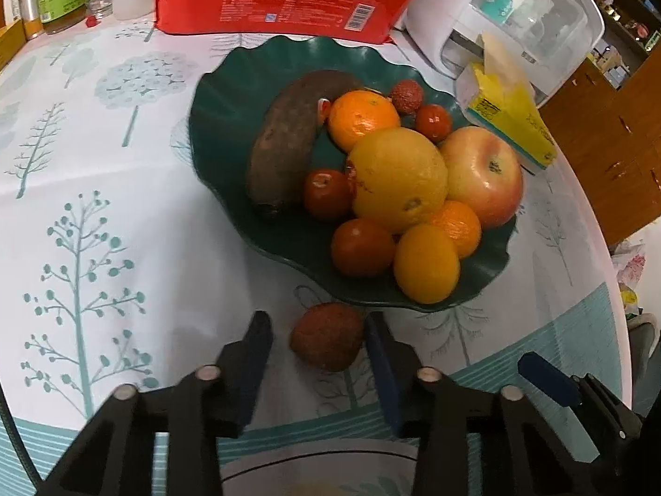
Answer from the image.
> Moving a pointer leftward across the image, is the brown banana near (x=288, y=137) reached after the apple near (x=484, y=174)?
yes
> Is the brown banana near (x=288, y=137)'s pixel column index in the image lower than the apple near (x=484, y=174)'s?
yes
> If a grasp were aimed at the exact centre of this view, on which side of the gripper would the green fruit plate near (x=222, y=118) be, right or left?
left
